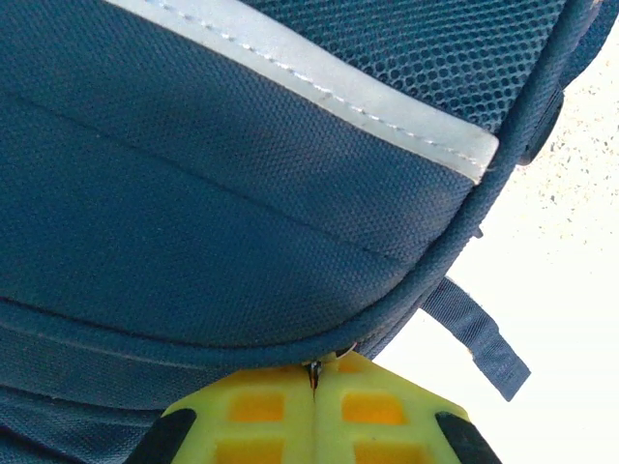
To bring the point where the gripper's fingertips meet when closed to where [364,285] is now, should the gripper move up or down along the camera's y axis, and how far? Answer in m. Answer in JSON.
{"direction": "up", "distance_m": 0.024}

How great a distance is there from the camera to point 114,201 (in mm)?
63

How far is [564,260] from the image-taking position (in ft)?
0.790

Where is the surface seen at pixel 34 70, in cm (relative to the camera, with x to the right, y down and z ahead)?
(-4.2, -2.5, 5.7)

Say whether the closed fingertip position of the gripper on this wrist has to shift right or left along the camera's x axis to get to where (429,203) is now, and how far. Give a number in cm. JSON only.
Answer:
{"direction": "right", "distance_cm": 2.0}

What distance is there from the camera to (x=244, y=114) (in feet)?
0.199

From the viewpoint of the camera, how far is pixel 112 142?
61 mm

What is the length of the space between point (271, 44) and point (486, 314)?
21.2 cm

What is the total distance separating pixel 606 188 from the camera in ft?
0.819

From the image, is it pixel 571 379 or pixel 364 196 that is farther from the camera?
pixel 571 379

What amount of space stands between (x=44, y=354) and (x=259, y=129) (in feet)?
0.218

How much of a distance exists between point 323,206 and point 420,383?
18.0 cm

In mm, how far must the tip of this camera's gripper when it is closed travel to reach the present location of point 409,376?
135

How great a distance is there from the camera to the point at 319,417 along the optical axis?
0.201 feet

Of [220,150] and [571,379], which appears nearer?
[220,150]

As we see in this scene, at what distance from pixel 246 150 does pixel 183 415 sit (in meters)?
0.045

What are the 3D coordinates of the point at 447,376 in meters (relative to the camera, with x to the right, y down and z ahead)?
(0.080, 0.084, 0.216)

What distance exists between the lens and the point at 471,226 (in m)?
0.070

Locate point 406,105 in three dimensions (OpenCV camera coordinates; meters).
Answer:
(0.017, -0.021, 0.064)

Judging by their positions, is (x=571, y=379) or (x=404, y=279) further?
(x=571, y=379)

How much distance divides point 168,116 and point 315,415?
0.054 meters

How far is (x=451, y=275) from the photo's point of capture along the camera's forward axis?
8.40 inches

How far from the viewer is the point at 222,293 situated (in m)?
0.068

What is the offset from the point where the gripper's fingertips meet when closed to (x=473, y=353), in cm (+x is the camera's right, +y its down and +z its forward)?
(9.5, 3.8, 12.8)

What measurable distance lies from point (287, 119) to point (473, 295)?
19.4 cm
